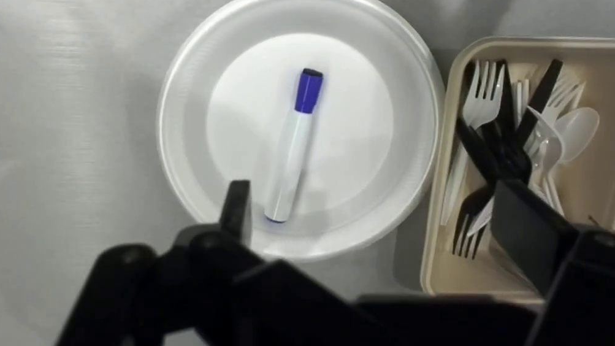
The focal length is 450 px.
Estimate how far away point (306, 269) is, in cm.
41.8
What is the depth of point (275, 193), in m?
0.385
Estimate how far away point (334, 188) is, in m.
0.389
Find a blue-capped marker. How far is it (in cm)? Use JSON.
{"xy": [296, 130], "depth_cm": 36.6}
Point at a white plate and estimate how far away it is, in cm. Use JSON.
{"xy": [296, 26], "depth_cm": 33.8}
